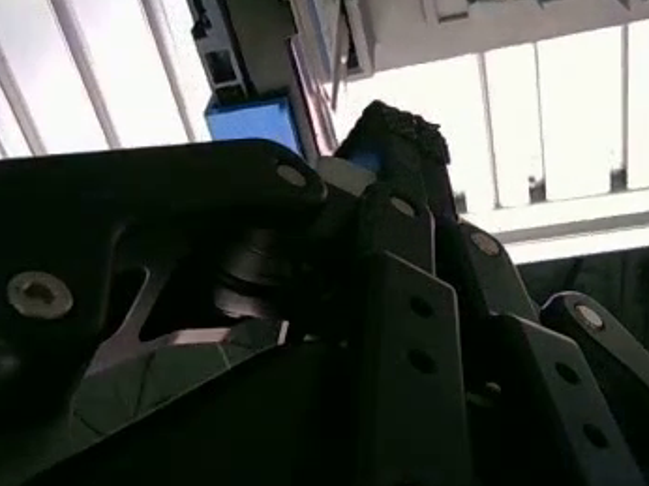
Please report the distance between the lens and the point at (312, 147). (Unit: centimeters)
18.3 centimeters
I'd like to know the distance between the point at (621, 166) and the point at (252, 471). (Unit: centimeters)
33.3 centimeters
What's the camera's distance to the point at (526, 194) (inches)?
14.6 inches
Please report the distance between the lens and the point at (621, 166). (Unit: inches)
14.2 inches
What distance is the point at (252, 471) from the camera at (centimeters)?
7.2 centimeters
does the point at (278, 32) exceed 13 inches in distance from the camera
no
